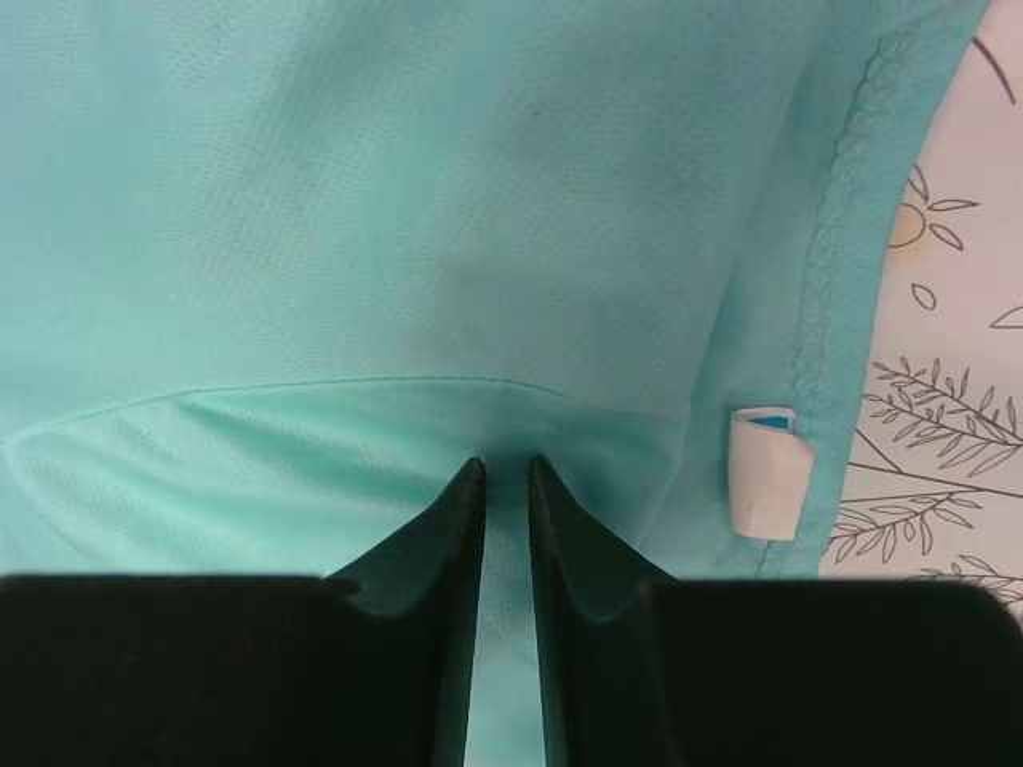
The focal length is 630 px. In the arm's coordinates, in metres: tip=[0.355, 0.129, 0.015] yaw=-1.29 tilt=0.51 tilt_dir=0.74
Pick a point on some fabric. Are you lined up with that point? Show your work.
Fabric: pixel (331, 251)
Going straight down, the gripper lands at: (506, 471)
Gap right in the image ~ -0.036 m
Gap up in the image ~ 0.052 m
Image right, in the arm's axes = (cos(yaw), sin(yaw)) = (cos(-1.29), sin(-1.29)) = (0.277, -0.961)
Image up, in the arm's axes = (-sin(yaw), cos(yaw)) = (0.961, 0.277)
Move = gap right * image right + gap up * image up = -0.036 * (0.277, -0.961) + 0.052 * (0.961, 0.277) = (0.040, 0.049) m
Target = tip + move = (0.355, 0.129) + (0.040, 0.049) = (0.395, 0.178) m
Distance to move = sqrt(0.040**2 + 0.049**2) = 0.063 m
Lined up (within 0.02 m)? 0.063 >= 0.02, so no
